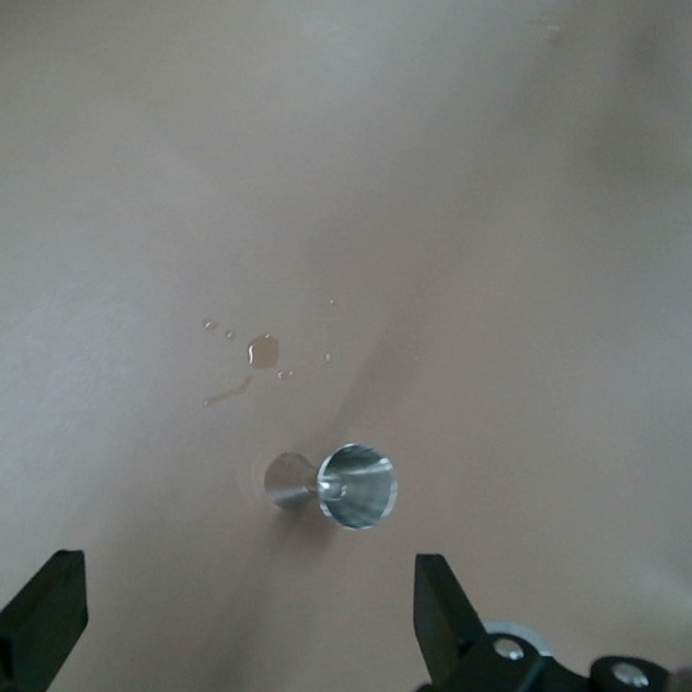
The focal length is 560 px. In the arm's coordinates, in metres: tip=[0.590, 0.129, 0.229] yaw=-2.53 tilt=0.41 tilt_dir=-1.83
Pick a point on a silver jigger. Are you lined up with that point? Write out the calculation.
Silver jigger: at (355, 486)
Going straight down, the gripper lands at: (167, 499)
Error right in the image ≈ 0.098 m
Error up in the image ≈ 0.011 m
Image right, in the arm's axes = (cos(yaw), sin(yaw)) = (cos(-2.53), sin(-2.53)) = (-0.819, -0.574)
Image up, in the arm's axes = (-sin(yaw), cos(yaw)) = (0.574, -0.819)
Move = error right × image right + error up × image up = 0.098 × (-0.819, -0.574) + 0.011 × (0.574, -0.819) = (-0.074, -0.065) m
New position = tip + move = (0.590, 0.129) + (-0.074, -0.065) = (0.516, 0.064) m
Length of the move = √((-0.074)² + (-0.065)²) = 0.098 m
Lined up (within 0.02 m)? 0.098 ≥ 0.02, so no
